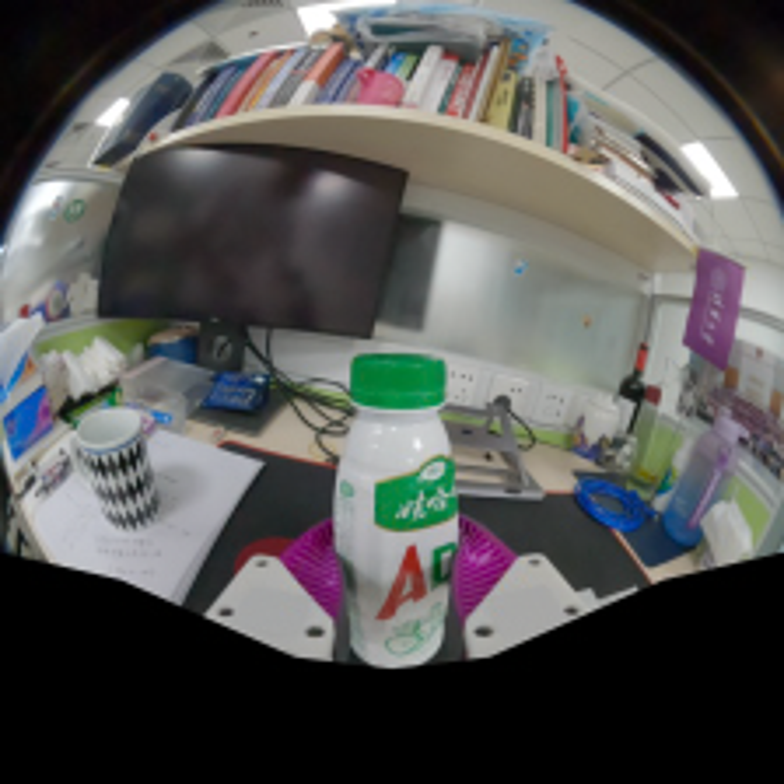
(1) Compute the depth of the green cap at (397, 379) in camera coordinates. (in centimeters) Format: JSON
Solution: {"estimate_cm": 9.7}
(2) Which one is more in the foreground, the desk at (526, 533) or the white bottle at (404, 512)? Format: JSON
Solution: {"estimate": "white bottle"}
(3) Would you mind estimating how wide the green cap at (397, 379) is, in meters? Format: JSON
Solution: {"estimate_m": 0.017}
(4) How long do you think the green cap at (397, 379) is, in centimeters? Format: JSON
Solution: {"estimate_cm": 3.2}
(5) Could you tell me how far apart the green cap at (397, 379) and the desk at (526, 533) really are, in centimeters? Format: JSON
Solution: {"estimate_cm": 33.5}
